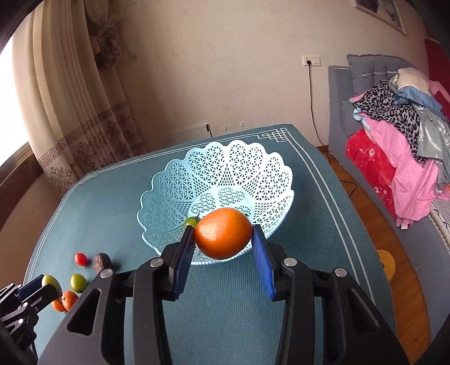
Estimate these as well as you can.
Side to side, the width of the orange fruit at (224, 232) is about 3.7cm.
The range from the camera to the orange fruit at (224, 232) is 10.4cm.
